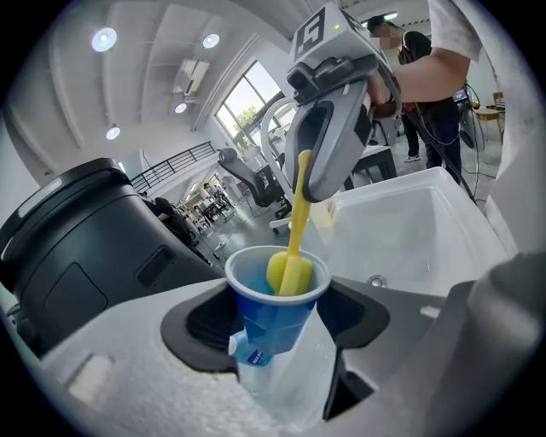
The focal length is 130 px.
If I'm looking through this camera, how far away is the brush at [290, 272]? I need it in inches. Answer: I'd estimate 3.9in.
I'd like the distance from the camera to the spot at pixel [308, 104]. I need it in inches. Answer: Estimated at 4.3in.
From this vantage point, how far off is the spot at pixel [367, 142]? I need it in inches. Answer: Approximately 3.1in.
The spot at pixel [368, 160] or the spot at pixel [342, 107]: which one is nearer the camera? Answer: The spot at pixel [342, 107].
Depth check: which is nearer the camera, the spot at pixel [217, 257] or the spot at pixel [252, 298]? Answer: The closer one is the spot at pixel [252, 298].
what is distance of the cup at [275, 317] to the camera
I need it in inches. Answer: 2.8in, roughly.
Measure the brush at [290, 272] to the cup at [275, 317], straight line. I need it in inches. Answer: Estimated: 1.4in.
